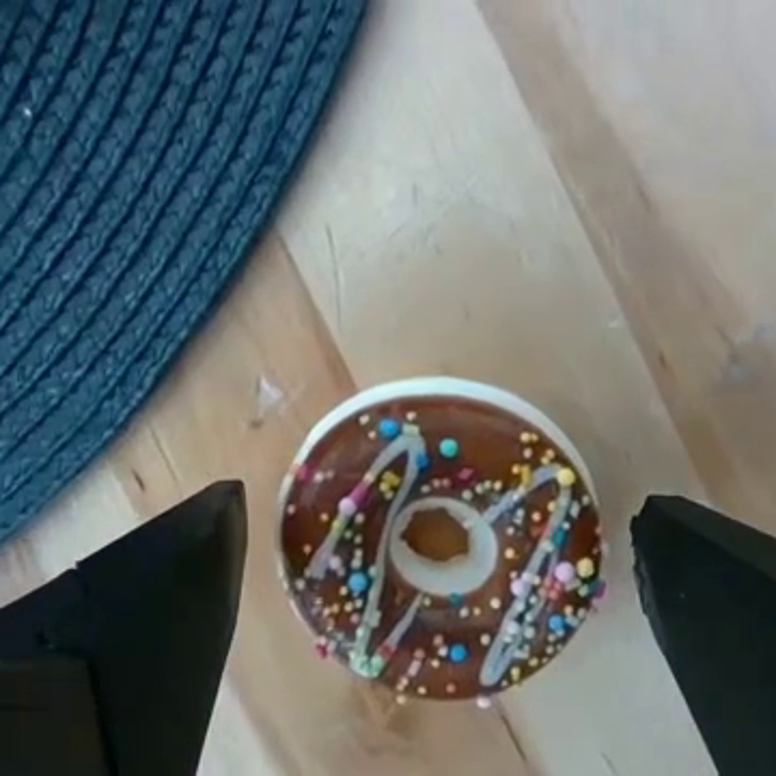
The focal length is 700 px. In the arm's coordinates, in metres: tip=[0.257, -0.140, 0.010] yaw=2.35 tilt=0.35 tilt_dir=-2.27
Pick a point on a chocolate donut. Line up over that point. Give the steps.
Chocolate donut: at (442, 527)
Spot straight below the gripper: (447, 516)
Gap right in the picture ≈ -0.001 m
Gap up in the picture ≈ -0.001 m
Picture right, in the arm's axes = (cos(yaw), sin(yaw)) = (cos(2.35), sin(2.35)) = (-0.703, 0.711)
Picture up, in the arm's axes = (-sin(yaw), cos(yaw)) = (-0.711, -0.703)
Move = gap right * picture right + gap up * picture up = -0.001 * (-0.703, 0.711) + (-0.001) * (-0.711, -0.703) = (0.001, 0.000) m
New position = tip + move = (0.257, -0.140) + (0.001, 0.000) = (0.258, -0.140) m
Distance to move = sqrt(0.001^2 + 0.000^2) = 0.001 m
Lined up to begin with (within 0.02 m)? 0.001 < 0.02, so yes
